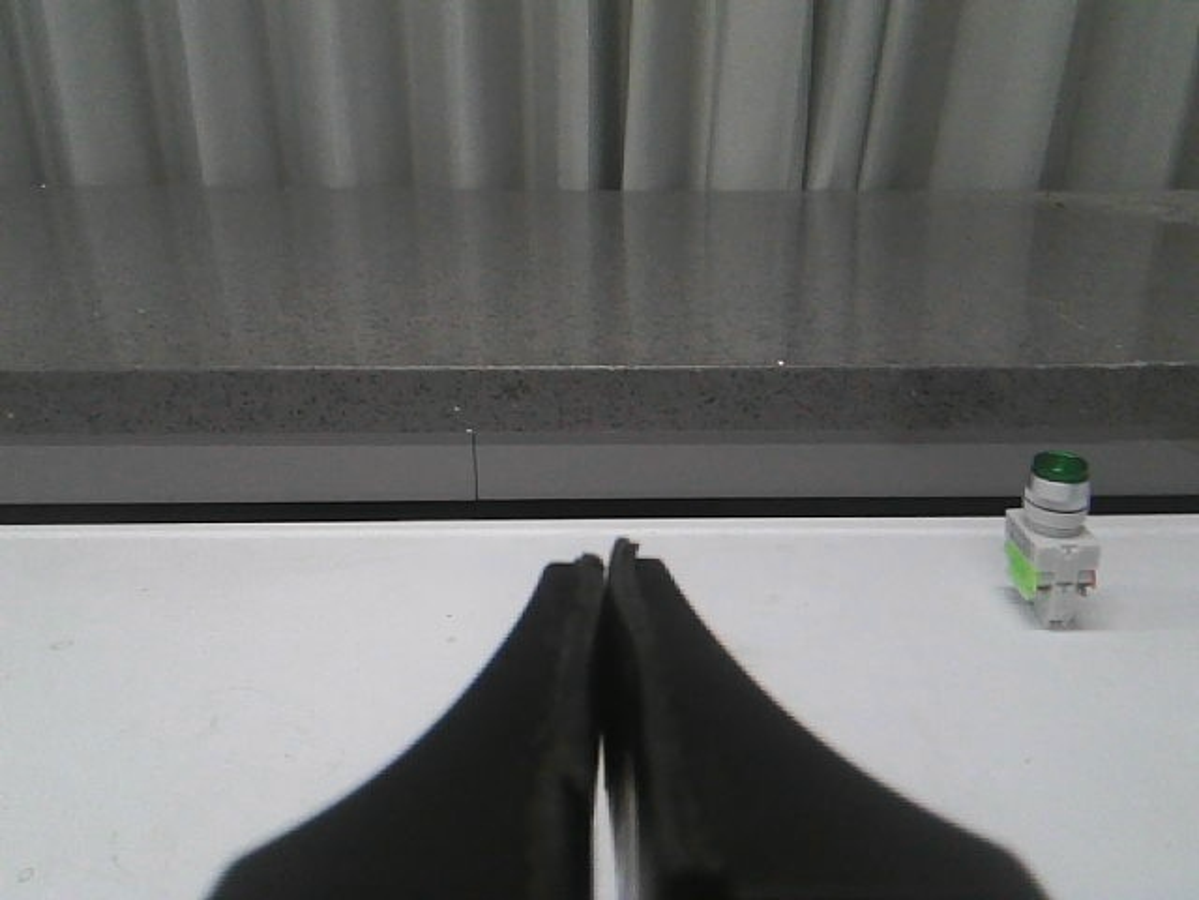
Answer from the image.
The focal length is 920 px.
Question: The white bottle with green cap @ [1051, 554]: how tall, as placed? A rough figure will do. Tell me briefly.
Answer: Its top is 80 millimeters up.

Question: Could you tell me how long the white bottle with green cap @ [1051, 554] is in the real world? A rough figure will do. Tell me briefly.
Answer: 85 millimeters or so.

